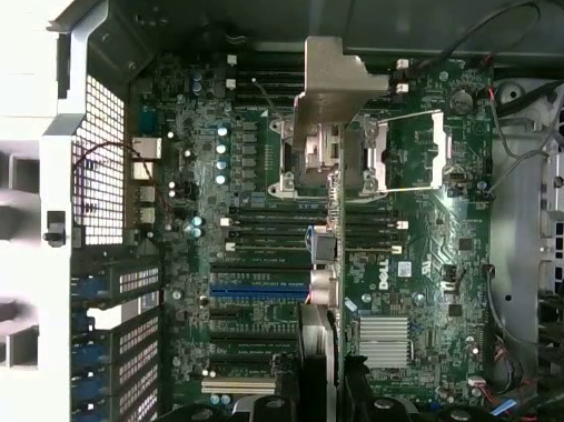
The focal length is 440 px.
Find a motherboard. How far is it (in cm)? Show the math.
Pixel: (235, 238)
Opposite edges: (144, 232), (488, 230)
Size in pixels = √((488 - 144)² + (232 - 230)²) = 344 px
Physical size ≈ 29.9 cm
Distance = focal length × physical size / size in pixels = 440 × 29.9 / 344 = 38.2 cm
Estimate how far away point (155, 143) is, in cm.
35.1
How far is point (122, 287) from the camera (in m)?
0.294
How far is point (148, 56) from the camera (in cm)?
32.5
